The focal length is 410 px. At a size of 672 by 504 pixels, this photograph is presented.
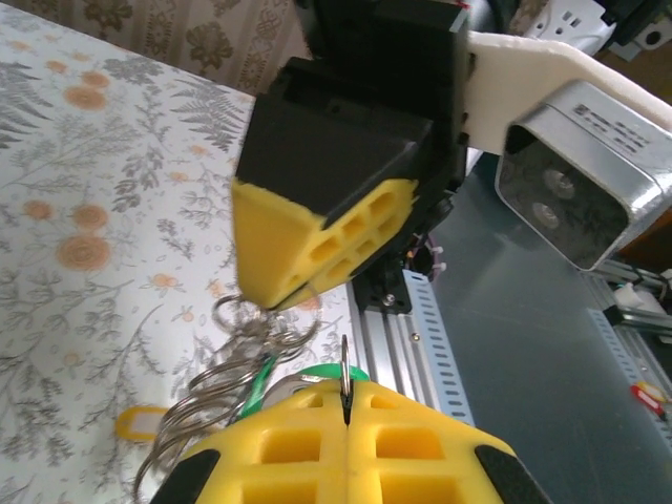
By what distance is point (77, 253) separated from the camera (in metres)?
0.341

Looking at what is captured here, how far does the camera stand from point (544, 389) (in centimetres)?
50.8

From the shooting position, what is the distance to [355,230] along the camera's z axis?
13.4 cm

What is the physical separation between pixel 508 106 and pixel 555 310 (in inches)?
23.50

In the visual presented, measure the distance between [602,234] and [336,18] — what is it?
0.098 metres

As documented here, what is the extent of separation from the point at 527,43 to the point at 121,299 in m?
0.334

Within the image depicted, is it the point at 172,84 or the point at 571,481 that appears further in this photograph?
the point at 172,84

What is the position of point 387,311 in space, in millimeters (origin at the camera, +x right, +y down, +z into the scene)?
(55, 66, 463)

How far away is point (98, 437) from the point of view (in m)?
0.269

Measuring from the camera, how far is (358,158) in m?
0.120

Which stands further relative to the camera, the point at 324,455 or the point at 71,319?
the point at 71,319

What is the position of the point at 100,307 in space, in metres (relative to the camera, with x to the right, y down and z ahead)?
(-0.190, 0.043, 0.322)

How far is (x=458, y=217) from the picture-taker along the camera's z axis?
26.64 inches

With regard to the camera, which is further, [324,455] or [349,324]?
[349,324]

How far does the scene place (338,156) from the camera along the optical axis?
12.1cm

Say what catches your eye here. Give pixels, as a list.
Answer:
- thin wire ring (344, 365)

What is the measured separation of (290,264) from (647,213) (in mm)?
95

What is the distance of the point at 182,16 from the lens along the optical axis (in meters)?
0.576
